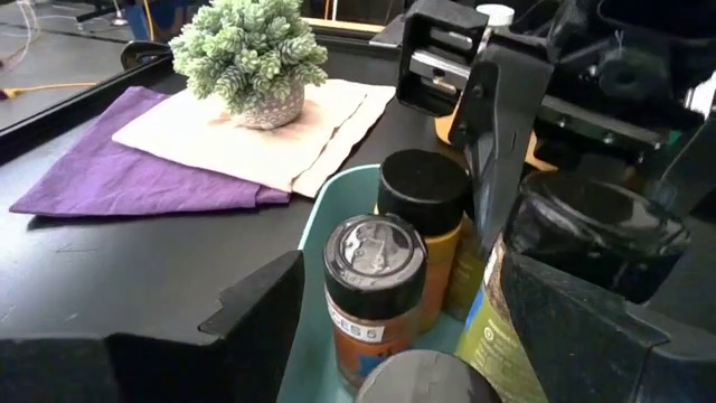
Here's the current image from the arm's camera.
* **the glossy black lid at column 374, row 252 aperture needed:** 41 millimetres
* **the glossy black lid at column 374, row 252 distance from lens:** 152 millimetres
